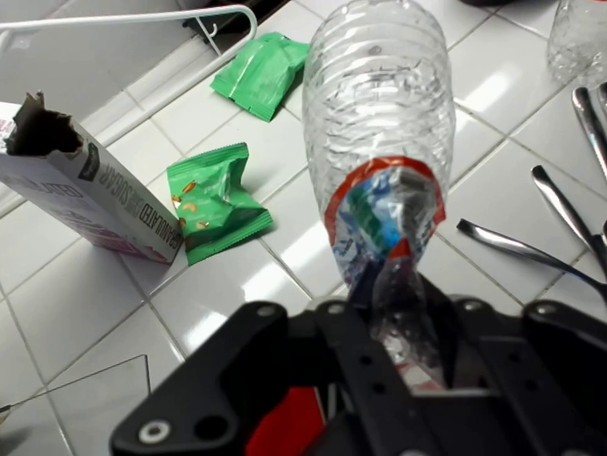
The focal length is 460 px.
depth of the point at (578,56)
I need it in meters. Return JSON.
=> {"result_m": 0.398}
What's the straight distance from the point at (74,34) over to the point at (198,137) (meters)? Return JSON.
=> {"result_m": 0.167}
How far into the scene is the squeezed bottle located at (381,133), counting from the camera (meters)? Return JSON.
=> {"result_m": 0.158}
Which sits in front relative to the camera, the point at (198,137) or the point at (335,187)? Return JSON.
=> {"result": "point at (335,187)"}
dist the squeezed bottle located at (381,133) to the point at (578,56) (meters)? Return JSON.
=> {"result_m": 0.338}
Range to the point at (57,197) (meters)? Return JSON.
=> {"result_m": 0.354}
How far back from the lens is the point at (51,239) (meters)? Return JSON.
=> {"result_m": 0.485}
